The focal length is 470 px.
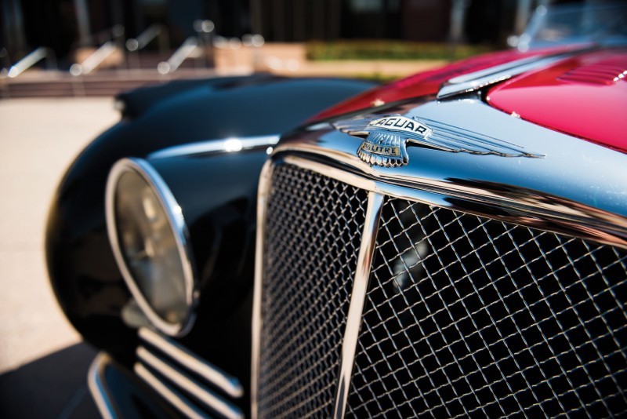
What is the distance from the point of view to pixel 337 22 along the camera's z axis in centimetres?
2112

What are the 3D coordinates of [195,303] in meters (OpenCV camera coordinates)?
(-0.37, 0.29, 1.45)

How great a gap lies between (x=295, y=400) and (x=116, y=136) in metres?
1.15

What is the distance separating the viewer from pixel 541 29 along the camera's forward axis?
312 cm

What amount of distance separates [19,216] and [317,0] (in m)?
19.0

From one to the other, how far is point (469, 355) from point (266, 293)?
675 mm

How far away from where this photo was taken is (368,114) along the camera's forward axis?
1.24m

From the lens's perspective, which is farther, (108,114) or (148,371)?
(108,114)

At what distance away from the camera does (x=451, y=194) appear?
95 cm

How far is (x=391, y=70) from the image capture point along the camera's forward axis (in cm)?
1502

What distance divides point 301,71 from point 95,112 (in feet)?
23.6

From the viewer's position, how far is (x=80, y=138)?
7406 millimetres

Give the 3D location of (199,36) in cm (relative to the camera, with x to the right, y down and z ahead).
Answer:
(-438, -664, 1803)

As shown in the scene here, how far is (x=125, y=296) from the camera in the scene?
1.66 meters

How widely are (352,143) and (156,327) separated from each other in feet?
3.23

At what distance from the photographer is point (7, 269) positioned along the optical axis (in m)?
3.32

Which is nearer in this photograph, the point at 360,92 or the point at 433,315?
the point at 433,315

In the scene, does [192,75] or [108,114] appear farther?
[192,75]

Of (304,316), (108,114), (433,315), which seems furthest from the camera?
(108,114)

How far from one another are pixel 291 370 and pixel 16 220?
3854mm

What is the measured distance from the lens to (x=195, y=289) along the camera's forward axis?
56.7 inches

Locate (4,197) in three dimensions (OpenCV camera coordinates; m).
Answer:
(-3.17, -0.12, 4.82)

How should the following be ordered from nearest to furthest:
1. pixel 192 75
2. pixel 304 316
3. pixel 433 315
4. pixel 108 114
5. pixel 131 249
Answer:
pixel 433 315
pixel 304 316
pixel 131 249
pixel 108 114
pixel 192 75
